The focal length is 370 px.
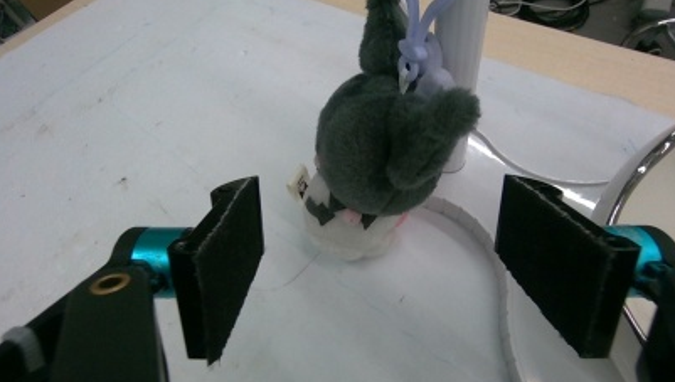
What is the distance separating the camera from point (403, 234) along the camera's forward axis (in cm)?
21.5

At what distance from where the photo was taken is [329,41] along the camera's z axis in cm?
32.4

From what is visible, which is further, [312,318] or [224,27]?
[224,27]

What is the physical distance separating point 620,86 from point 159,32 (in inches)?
16.85

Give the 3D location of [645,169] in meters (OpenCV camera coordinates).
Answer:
(0.104, -0.007, 0.122)

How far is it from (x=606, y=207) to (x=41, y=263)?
33.0 cm

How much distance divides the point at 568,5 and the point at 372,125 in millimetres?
1494

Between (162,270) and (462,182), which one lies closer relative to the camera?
(162,270)

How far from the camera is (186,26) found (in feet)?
1.26

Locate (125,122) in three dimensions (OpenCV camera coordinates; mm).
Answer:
(-185, -60, 319)

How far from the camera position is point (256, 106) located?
29.8 centimetres

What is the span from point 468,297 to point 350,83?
0.12 metres

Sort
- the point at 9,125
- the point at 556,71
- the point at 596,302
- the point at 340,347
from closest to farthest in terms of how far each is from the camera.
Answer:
the point at 596,302 < the point at 340,347 < the point at 556,71 < the point at 9,125

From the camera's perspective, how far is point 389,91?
0.14 metres

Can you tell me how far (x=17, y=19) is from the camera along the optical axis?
64.31 inches

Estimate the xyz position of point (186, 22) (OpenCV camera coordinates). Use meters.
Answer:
(-0.162, -0.180, 0.388)

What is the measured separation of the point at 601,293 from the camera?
0.07 m

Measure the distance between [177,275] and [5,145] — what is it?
385mm

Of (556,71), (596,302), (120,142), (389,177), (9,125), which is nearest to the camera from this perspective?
(596,302)

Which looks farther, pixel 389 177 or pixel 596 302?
pixel 389 177

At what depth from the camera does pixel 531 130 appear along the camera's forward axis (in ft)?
0.77

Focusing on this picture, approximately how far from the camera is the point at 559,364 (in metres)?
0.16

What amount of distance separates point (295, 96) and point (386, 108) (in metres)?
0.17
